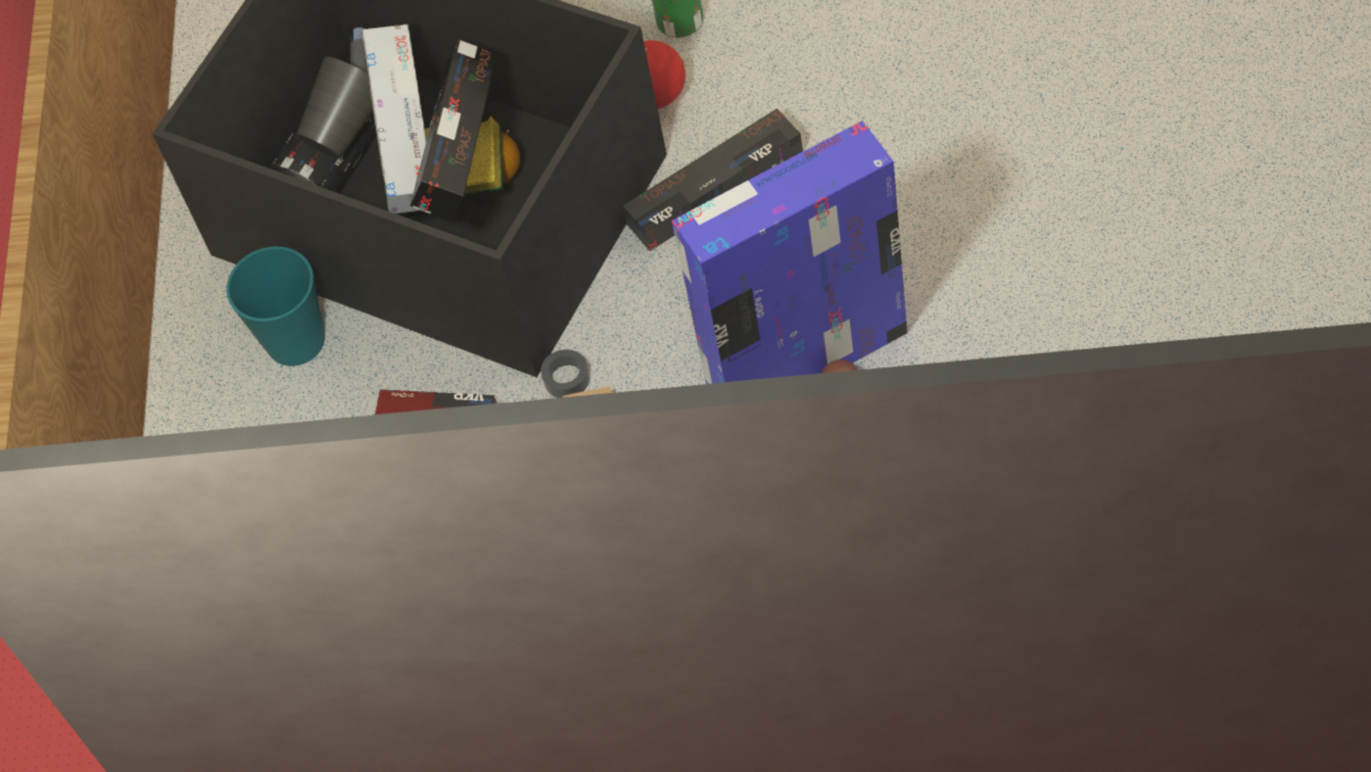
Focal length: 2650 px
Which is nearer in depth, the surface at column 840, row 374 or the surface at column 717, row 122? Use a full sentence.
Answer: Of the surface at column 840, row 374 and the surface at column 717, row 122, the lower depth value goes to the surface at column 840, row 374.
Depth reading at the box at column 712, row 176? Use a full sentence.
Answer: In camera coordinates, the box at column 712, row 176 has a depth of 277 cm.
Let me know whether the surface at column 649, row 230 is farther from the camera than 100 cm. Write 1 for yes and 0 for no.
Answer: 1
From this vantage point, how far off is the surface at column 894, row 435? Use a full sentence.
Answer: From the lens, the surface at column 894, row 435 is about 204 cm away.
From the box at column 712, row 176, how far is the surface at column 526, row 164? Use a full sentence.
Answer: The straight-line distance between the box at column 712, row 176 and the surface at column 526, row 164 is 21 cm.
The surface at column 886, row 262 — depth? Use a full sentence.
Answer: From the lens, the surface at column 886, row 262 is about 256 cm away.
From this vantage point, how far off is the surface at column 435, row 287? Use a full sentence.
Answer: Measured from the camera, the surface at column 435, row 287 is 264 cm away.
